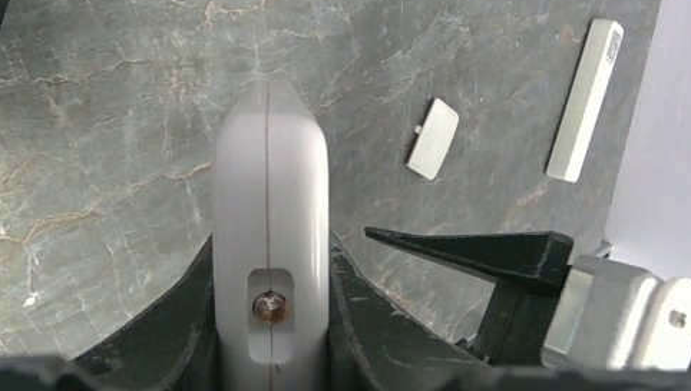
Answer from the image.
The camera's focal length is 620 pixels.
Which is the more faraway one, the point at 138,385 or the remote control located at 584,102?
It would be the remote control located at 584,102.
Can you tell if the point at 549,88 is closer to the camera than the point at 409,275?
no
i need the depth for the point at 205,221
That's 287 millimetres.
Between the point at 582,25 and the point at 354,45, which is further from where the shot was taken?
The point at 582,25, by depth.
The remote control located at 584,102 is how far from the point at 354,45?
326 millimetres
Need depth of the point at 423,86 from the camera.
396 millimetres or so.
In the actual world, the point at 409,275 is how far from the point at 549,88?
Approximately 222 millimetres.
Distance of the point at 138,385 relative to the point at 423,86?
Looks like 352 millimetres.
